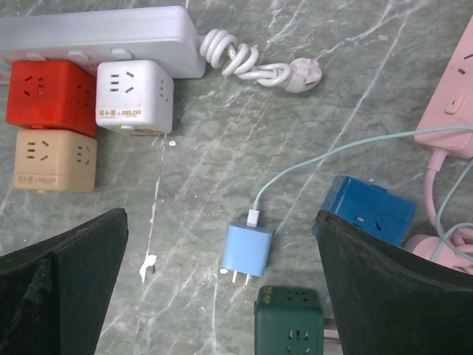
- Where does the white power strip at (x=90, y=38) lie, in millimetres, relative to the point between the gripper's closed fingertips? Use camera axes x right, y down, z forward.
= [-113, -133, 117]
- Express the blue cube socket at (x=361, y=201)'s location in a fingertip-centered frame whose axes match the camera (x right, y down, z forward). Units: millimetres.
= [107, 1, 103]
